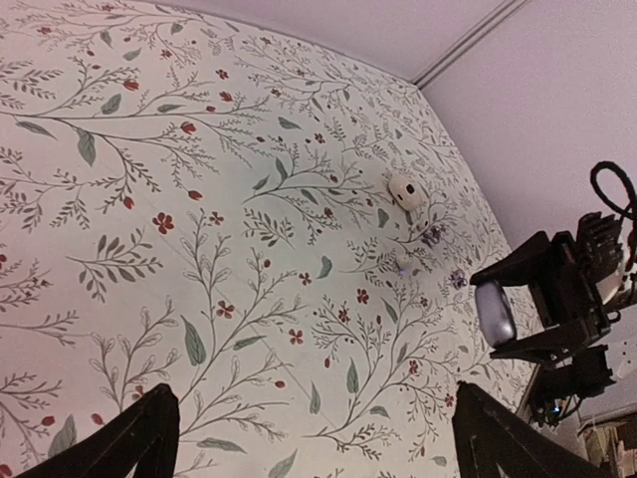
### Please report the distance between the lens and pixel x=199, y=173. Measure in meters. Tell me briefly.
From the viewpoint of this photo, pixel x=199, y=173 is 0.277 m away.

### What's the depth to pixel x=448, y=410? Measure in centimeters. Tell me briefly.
Pixel x=448, y=410 appears at a camera distance of 33.1 cm.

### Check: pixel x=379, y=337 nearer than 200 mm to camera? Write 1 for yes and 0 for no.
0

